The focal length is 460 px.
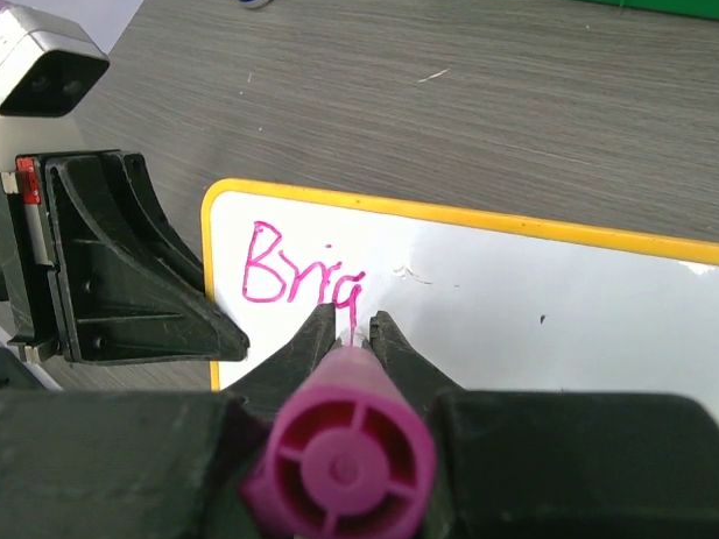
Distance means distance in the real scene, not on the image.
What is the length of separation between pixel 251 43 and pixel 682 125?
37.9cm

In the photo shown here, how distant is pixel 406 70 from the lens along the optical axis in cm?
36.8

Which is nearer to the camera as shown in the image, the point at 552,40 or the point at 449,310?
the point at 449,310

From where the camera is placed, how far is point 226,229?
215 millimetres

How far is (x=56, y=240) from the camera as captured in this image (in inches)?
7.96

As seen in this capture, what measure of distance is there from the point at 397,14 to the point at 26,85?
302mm

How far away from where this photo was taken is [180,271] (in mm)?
236

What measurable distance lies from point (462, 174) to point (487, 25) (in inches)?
5.14

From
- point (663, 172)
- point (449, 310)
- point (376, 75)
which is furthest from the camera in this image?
point (376, 75)

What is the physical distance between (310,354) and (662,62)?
322mm

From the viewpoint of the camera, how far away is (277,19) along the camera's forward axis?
0.447m

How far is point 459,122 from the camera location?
0.334 meters

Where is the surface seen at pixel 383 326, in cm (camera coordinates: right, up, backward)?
(0.7, -1.5, -12.3)

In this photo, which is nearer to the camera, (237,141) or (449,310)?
(449,310)

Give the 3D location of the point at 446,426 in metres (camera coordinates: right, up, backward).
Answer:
(0.007, -0.013, -0.038)

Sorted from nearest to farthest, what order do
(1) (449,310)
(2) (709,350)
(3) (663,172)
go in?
(2) (709,350) → (1) (449,310) → (3) (663,172)

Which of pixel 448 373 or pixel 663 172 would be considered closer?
pixel 448 373

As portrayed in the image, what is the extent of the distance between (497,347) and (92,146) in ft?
1.653

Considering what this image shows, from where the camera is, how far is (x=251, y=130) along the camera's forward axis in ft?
1.353

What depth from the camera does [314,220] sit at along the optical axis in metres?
0.189

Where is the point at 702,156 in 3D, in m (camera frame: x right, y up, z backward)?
(0.203, 0.067, -0.267)

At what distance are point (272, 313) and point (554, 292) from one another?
12.4 centimetres

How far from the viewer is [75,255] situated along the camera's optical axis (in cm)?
20.8
